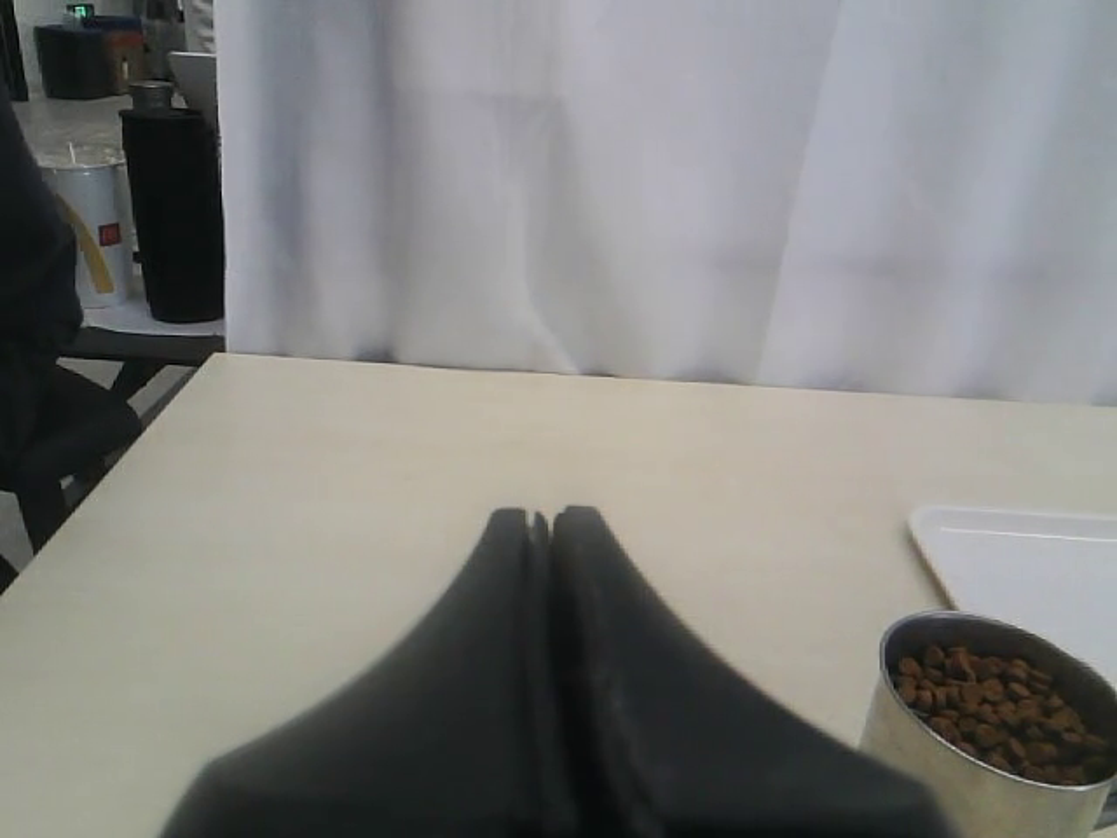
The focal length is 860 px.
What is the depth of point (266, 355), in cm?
68.6
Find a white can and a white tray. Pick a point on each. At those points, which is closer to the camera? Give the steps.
White can: at (82, 173), depth ~ 82.1 cm
White tray: at (1037, 571), depth ~ 49.0 cm
Comparison: 49.0 < 82.1
Closer: white tray
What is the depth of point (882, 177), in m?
0.62
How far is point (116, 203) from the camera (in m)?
0.85
